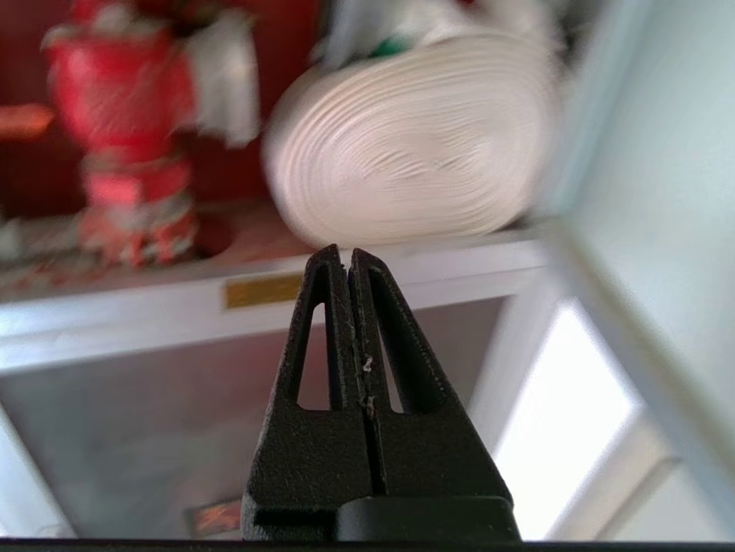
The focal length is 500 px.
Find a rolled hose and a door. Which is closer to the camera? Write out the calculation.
Rolled hose: pixel (416, 145), depth ≈ 47.3 cm
Door: pixel (693, 152), depth ≈ 35.3 cm
Compare the depths: 35.3 < 47.3
Answer: door
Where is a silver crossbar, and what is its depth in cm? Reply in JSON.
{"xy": [157, 307], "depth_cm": 46.5}
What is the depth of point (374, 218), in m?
0.50
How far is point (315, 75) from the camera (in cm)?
45.6
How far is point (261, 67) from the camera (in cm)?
50.8
